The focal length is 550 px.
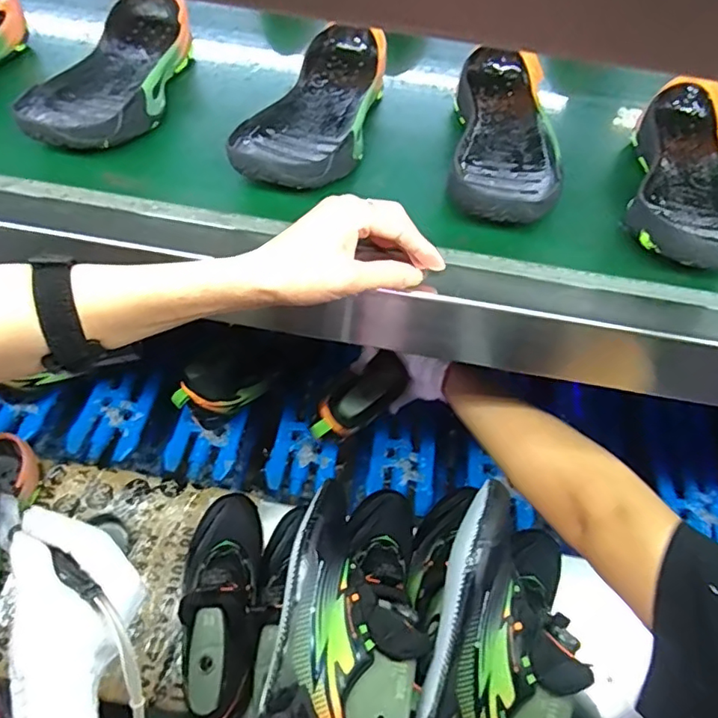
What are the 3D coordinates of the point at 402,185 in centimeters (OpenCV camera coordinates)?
(3.8, -15.4, 48.7)

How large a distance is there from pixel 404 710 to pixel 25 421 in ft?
2.062

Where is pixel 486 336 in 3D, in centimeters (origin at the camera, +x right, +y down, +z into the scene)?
(17.0, -3.0, 73.3)

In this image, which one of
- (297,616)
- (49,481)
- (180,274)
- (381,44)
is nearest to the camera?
(180,274)

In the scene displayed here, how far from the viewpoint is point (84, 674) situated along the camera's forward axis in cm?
35.7

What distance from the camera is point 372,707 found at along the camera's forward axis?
439 mm

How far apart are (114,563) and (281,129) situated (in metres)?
0.385

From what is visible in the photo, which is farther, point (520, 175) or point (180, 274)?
point (520, 175)

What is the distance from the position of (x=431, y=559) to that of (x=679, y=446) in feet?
1.300

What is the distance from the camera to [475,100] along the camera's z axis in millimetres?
528

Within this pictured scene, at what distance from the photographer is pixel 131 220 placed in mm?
441

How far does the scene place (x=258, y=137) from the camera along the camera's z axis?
48.0 centimetres

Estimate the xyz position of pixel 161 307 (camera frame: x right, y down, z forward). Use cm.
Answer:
(-12.5, -3.3, 35.0)

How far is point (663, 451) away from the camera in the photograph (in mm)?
768

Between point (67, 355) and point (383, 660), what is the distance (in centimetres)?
34.8

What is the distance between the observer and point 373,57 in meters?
0.556

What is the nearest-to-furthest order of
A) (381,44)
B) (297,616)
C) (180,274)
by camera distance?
(180,274) → (297,616) → (381,44)

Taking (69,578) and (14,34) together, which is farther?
(14,34)

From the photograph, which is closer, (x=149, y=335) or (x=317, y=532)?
(x=149, y=335)

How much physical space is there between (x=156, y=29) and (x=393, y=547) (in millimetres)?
605

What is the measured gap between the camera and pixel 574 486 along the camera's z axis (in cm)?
50.8

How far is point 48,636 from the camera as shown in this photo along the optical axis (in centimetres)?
35.6

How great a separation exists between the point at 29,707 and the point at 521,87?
2.122ft
